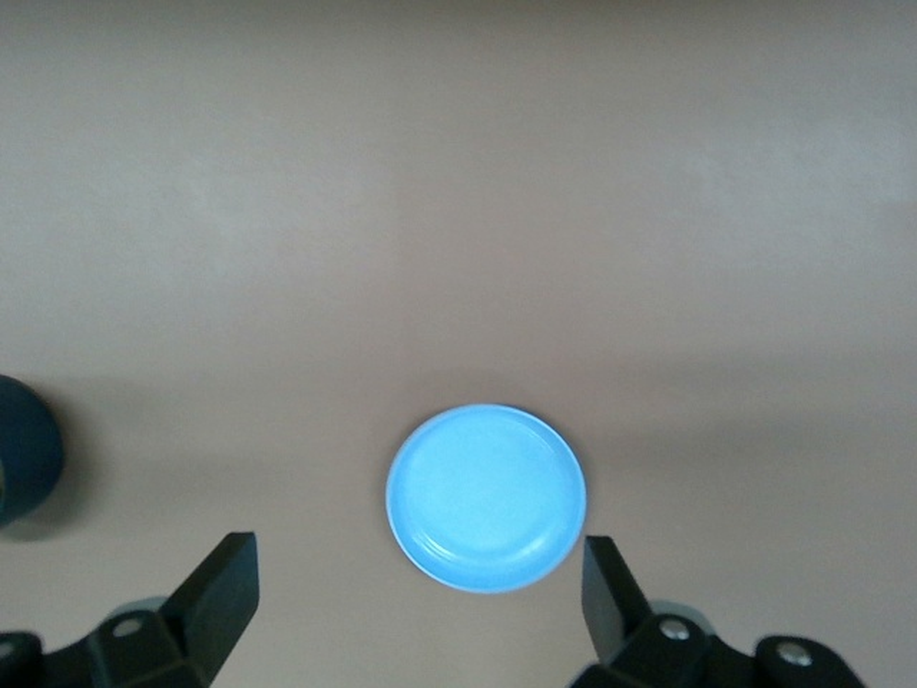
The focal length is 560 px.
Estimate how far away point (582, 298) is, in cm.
54.3
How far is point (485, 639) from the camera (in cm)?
59.3
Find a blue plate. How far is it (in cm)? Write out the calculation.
Pixel: (485, 495)
Edges: (387, 498), (585, 498)
Size in pixels = 585 - 387 = 198 px
Physical size: about 19.7 cm
Depth = focal length * physical size / size in pixels = 560 * 19.7 / 198 = 55.7 cm
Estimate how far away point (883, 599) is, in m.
0.574
